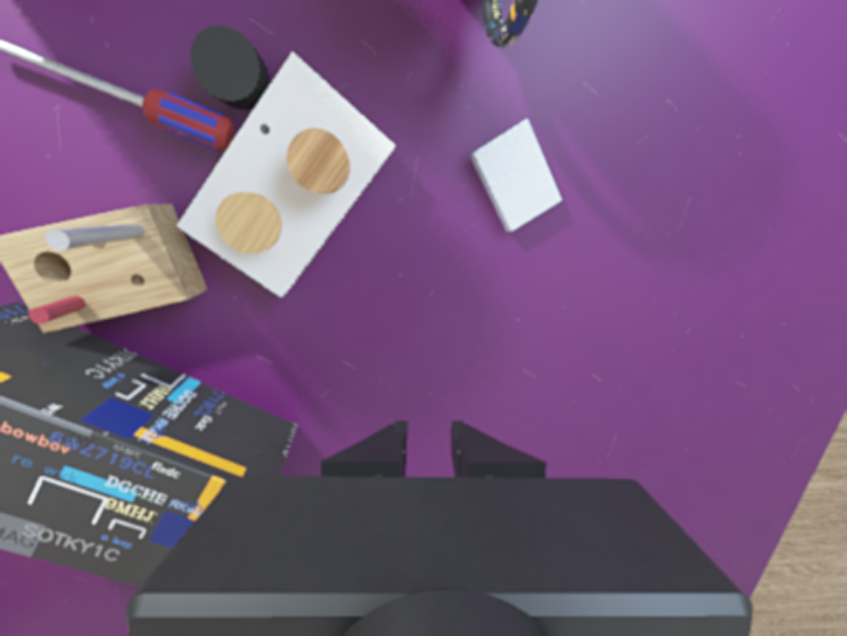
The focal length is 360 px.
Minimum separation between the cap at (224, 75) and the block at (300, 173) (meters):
0.005
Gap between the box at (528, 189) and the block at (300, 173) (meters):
0.050
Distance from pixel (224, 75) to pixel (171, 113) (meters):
0.036
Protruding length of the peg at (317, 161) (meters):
0.020
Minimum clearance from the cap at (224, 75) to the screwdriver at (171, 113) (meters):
0.006
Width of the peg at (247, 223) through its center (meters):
0.035
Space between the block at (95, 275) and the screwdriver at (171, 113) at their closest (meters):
0.040
